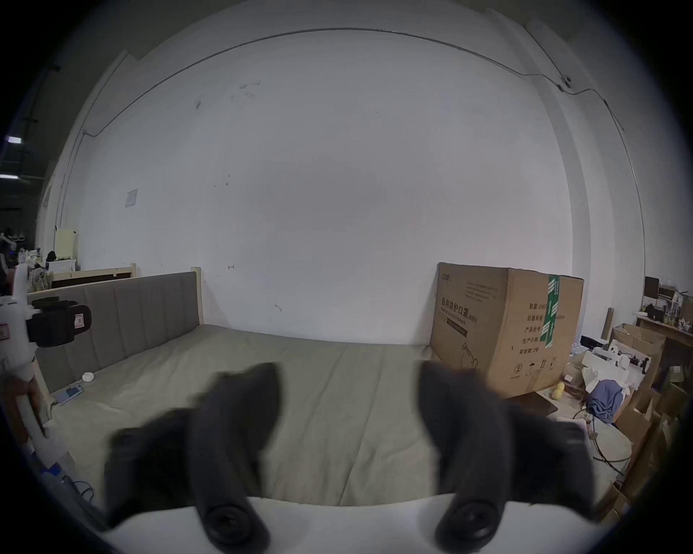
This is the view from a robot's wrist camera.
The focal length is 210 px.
pixel (482, 263) depth value:
110.6 cm
depth to pixel (437, 144):
104.6 cm
pixel (177, 237) distance to camera:
116.3 cm
